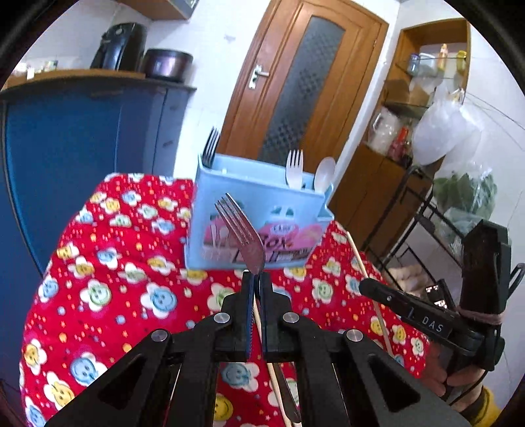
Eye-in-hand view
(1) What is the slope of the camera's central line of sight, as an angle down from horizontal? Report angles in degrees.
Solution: 28
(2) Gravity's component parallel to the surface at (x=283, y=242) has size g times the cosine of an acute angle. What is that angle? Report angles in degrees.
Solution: 6
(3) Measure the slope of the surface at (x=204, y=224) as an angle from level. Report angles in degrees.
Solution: 90
